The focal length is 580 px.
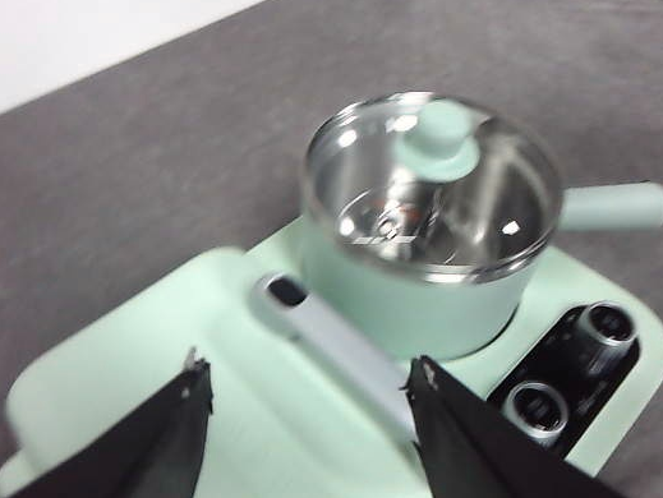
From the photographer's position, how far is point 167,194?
1.786ft

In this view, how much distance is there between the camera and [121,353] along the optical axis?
1.087 feet

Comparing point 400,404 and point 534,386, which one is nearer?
point 400,404

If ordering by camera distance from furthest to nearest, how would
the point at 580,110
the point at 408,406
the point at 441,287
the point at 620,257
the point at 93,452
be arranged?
the point at 580,110
the point at 620,257
the point at 441,287
the point at 408,406
the point at 93,452

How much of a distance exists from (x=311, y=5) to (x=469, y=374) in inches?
23.86

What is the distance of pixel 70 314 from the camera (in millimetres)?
452

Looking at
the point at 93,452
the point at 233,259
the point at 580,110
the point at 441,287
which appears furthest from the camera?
the point at 580,110

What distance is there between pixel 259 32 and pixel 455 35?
0.252m

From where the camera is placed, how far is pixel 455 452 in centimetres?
9.4

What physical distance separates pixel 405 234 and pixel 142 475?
329mm

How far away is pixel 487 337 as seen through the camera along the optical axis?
369 mm

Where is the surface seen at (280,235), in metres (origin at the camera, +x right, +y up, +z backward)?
(-0.039, 0.010, -0.444)

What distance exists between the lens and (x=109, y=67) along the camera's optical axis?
0.684 meters

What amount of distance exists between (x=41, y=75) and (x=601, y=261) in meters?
0.599

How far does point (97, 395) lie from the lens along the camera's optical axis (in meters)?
0.314

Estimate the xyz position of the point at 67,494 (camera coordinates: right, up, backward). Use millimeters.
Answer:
(-34, -32, -75)

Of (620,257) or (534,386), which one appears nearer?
(534,386)

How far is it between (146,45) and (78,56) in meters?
0.088

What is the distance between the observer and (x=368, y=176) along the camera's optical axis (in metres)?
0.409

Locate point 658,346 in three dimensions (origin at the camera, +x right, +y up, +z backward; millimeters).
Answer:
(210, -63, -384)

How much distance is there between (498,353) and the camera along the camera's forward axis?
0.377 meters

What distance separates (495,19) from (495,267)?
1.901 feet
